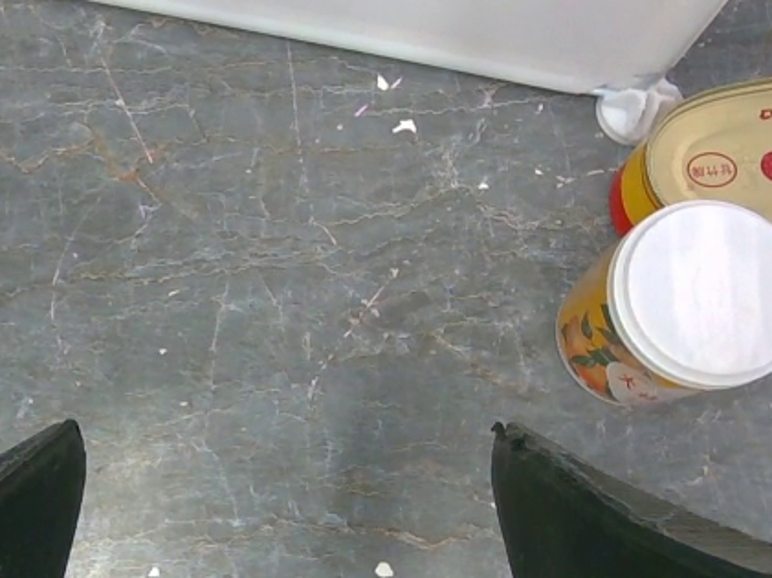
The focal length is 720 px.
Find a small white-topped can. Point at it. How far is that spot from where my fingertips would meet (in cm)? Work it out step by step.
Where the fingertips would meet: pixel (284, 448), depth ≈ 14.9 cm
Small white-topped can: pixel (694, 305), depth ≈ 24.2 cm
Ahead = object depth − fingertip depth = 24.2 − 14.9 = 9.3 cm
Right of the fingertips ≈ 13.8 cm
Down from the fingertips ≈ -3.8 cm
Straight-line distance = √(ahead² + right² + down²) = √(9.3² + 13.8² + (-3.8)²) = 17.1 cm
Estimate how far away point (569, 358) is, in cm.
30.6
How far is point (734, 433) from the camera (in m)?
0.30
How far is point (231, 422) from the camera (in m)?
0.32
